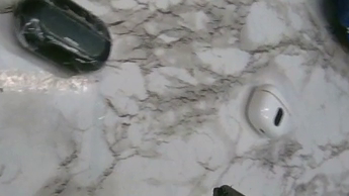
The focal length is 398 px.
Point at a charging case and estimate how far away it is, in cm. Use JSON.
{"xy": [62, 32], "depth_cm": 23.4}
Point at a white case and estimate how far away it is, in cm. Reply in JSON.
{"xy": [267, 111], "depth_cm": 37.6}
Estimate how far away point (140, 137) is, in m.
0.309
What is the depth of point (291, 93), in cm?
44.1
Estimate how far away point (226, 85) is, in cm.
36.9
